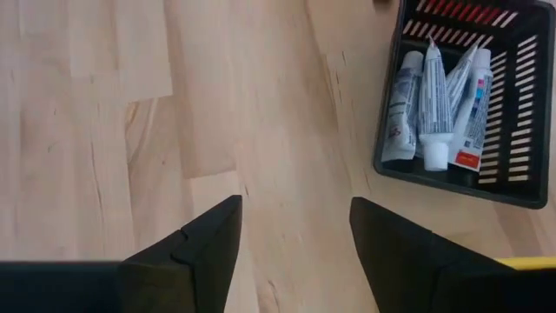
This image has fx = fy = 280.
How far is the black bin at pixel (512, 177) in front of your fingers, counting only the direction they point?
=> Roughly 8.8 centimeters ahead of the tips.
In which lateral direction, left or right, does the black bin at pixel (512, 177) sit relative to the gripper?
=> That's right.
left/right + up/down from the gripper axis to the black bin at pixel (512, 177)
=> Move the gripper 16.0 centimeters to the right and 2.8 centimeters down.
